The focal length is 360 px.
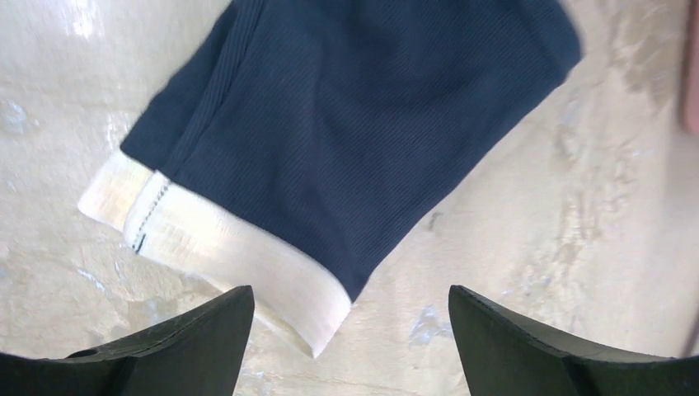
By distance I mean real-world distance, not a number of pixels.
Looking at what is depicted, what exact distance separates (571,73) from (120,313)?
11.97 inches

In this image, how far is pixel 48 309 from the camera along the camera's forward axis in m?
0.182

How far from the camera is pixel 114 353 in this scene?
0.068 meters

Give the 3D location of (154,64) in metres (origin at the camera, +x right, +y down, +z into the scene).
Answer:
(-0.095, -0.065, 0.167)

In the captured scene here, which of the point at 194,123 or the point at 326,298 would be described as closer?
the point at 194,123

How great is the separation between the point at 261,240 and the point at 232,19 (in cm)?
10.6

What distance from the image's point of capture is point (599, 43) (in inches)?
8.96

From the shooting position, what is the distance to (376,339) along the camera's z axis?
24.0 centimetres

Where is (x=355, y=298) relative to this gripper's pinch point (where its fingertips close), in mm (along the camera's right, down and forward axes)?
(2, 22, 72)

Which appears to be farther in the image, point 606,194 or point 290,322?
point 606,194

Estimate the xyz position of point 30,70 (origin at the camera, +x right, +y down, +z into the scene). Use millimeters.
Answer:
(-143, -58, 155)

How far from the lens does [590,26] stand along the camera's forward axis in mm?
223

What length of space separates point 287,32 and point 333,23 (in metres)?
0.023

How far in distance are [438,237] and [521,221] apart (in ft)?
0.209

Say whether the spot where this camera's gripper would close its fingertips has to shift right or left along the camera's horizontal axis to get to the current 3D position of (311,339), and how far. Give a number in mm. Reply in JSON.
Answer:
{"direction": "left", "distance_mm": 22}

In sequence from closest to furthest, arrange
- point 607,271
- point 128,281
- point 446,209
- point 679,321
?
point 128,281
point 446,209
point 607,271
point 679,321

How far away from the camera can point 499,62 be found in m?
0.200

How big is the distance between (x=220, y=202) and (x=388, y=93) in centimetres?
10.3

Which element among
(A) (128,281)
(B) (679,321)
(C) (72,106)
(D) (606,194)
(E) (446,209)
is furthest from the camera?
(B) (679,321)

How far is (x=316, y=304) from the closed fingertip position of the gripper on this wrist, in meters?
0.056

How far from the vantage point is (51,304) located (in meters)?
0.182

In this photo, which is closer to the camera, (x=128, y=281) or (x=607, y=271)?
(x=128, y=281)

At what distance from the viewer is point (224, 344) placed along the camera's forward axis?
0.109 meters

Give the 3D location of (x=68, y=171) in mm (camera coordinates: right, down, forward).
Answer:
(-137, -15, 169)

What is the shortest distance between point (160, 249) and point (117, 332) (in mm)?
63

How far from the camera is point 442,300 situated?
24.6 centimetres

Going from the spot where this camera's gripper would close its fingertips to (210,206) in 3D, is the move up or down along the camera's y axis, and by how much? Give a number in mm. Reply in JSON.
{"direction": "up", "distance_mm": 34}
